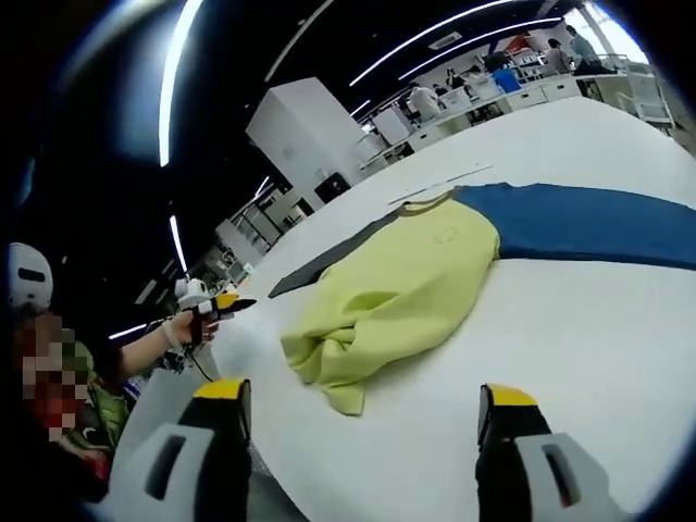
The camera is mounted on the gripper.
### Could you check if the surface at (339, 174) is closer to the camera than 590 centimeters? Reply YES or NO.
YES

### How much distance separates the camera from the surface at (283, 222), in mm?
5574 millimeters

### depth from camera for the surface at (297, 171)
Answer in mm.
2966 millimeters

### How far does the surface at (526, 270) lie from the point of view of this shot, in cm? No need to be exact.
16 centimeters

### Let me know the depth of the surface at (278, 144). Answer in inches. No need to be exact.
108 inches

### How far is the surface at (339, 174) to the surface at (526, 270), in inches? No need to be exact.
114 inches

